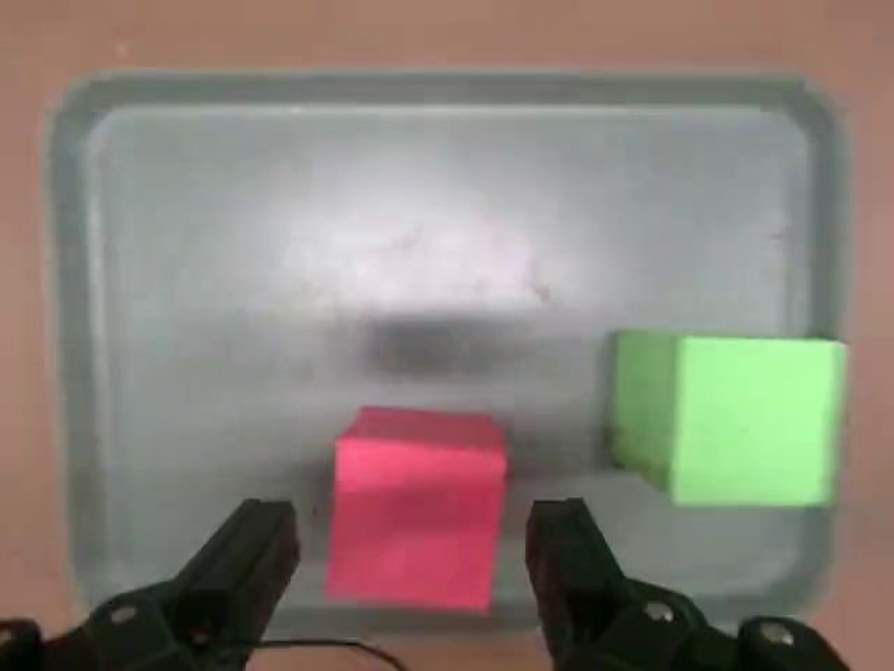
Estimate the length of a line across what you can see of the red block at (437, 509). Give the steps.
Physical size ≈ 6.0 cm
Endpoints: (333, 502), (500, 514)
Size in the image = √((500 − 333)² + (514 − 502)²) = 167 px
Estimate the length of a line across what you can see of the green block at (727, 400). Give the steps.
Physical size ≈ 6.3 cm
Endpoints: (723, 505), (730, 336)
Size in the image = √((730 − 723)² + (505 − 336)²) = 169 px
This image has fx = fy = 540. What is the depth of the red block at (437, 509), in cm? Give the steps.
Distance = focal length × physical size ÷ size in the image = 540 × 6.0 ÷ 167 = 19.4 cm
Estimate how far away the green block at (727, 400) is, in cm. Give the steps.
Distance = focal length × physical size ÷ size in the image = 540 × 6.3 ÷ 169 = 20.1 cm
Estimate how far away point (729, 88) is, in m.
0.243
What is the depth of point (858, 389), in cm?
26.7
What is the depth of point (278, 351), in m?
0.251
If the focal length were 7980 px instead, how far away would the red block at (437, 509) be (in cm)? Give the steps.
Distance = focal length × physical size ÷ size in the image = 7980 × 6.0 ÷ 167 = 286.7 cm
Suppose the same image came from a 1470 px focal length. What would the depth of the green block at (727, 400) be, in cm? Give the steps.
Distance = focal length × physical size ÷ size in the image = 1470 × 6.3 ÷ 169 = 54.8 cm
